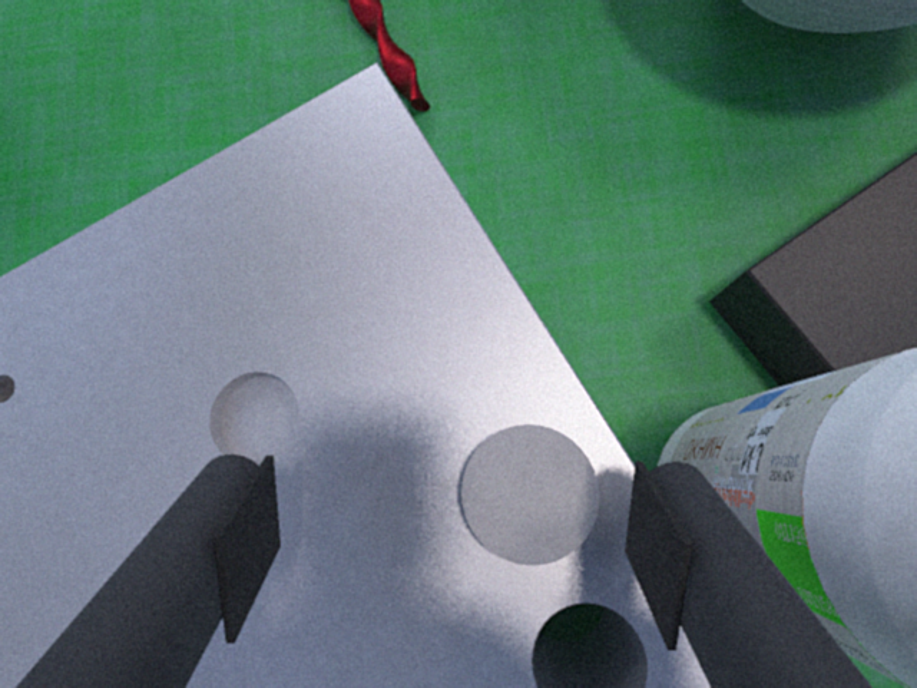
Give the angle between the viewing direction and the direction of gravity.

~13 degrees

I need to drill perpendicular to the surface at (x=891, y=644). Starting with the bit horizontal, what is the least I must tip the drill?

~0 degrees

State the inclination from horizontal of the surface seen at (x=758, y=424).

~90 degrees

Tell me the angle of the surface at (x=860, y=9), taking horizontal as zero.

~68 degrees

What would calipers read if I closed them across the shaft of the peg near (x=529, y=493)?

~30 mm

